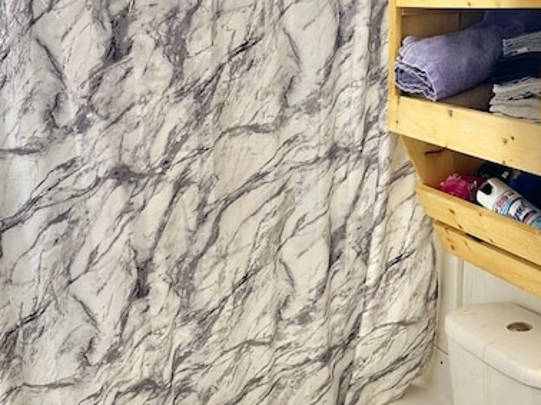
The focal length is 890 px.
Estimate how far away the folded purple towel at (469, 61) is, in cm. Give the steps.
Opposite edges: (394, 76), (540, 30)
Actual size ≈ 33.4 cm
Apparent size = √((540 − 394)² + (76 − 30)²) = 153 px
Distance = focal length × actual size ÷ apparent size = 890 × 33.4 ÷ 153 = 194.3 cm
